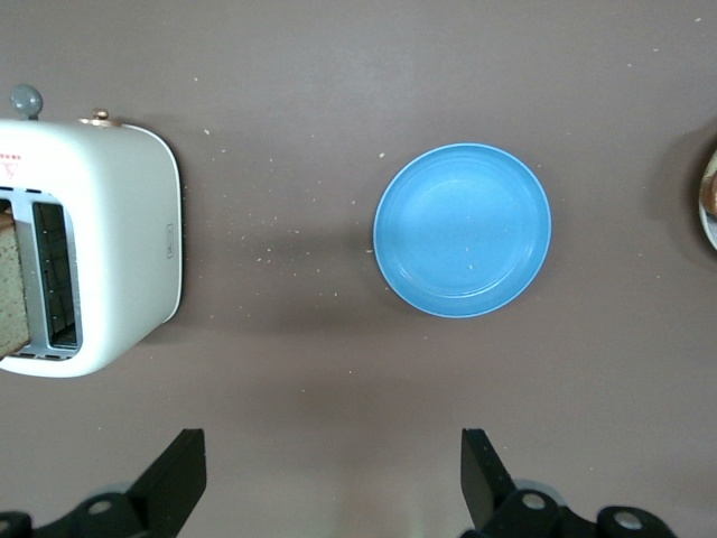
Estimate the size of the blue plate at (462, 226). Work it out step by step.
Real size ≈ 19.9 cm
Edges: (374, 230), (550, 230)
Size in pixels = 550 - 374 = 176 px
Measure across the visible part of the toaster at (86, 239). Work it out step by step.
Real size ≈ 15.7 cm
Edges: (17, 239), (180, 239)
Size in pixels = 180 - 17 = 163 px
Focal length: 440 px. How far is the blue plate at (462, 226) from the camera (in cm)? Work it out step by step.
Distance from the camera = focal length * real size / size in pixels = 440 * 19.9 / 176 = 49.8 cm
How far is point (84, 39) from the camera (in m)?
0.456
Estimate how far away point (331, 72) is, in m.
0.464
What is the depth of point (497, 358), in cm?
55.6
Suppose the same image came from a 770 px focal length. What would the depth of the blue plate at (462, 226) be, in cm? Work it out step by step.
Distance from the camera = focal length * real size / size in pixels = 770 * 19.9 / 176 = 87.1 cm
